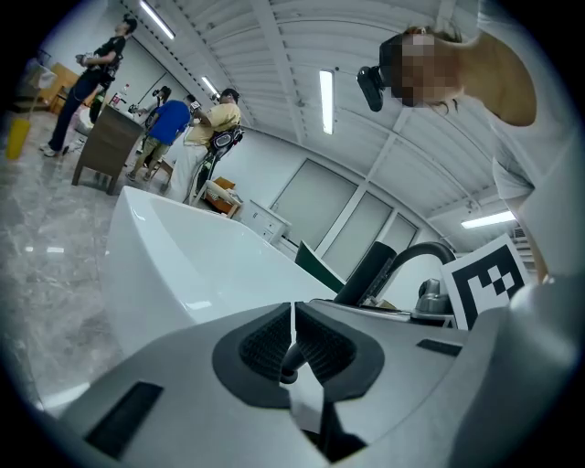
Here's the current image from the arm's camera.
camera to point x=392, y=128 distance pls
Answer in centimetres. 140.8 cm.
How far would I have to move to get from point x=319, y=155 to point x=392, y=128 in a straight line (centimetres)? 214.9 cm.
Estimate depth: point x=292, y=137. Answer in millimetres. 3321 mm.
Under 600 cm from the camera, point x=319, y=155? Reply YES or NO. YES.
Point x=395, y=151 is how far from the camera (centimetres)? 188.3 cm.
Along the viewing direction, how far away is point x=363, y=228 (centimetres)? 302.7 cm.
